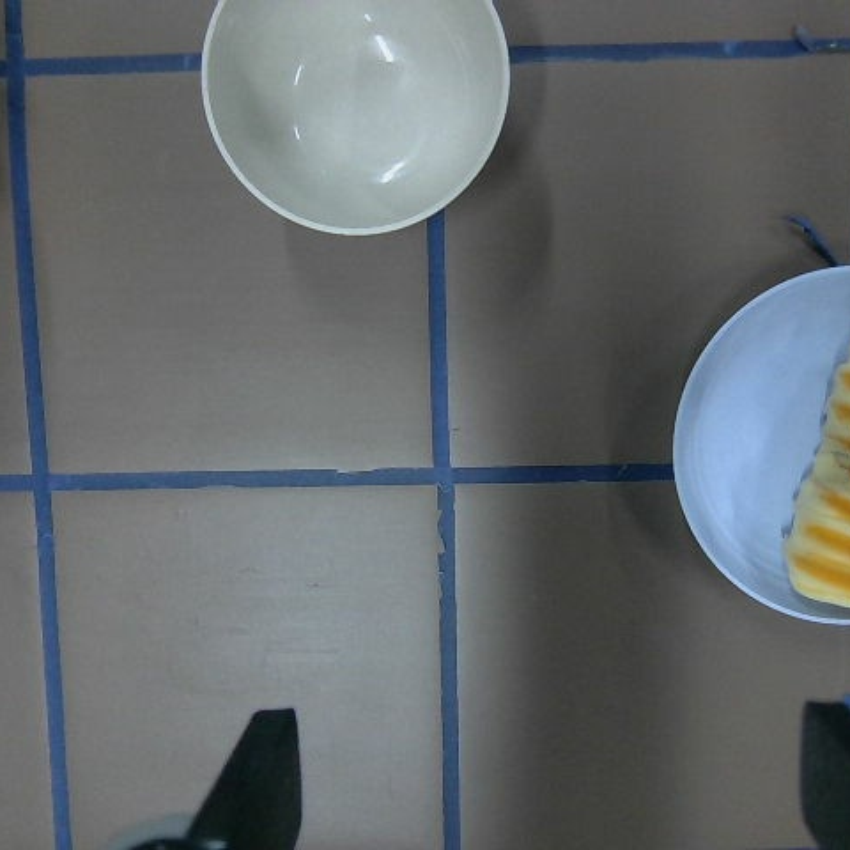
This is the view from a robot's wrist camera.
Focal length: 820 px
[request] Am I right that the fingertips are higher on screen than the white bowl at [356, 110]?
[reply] No.
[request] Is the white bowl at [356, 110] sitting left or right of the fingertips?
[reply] Easy: left.
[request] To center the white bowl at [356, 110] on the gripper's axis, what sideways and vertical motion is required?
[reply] It's 8.5 centimeters left and 20.0 centimeters up in the gripper's frame.
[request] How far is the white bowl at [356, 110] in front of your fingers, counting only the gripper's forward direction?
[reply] Something like 32.4 centimeters.
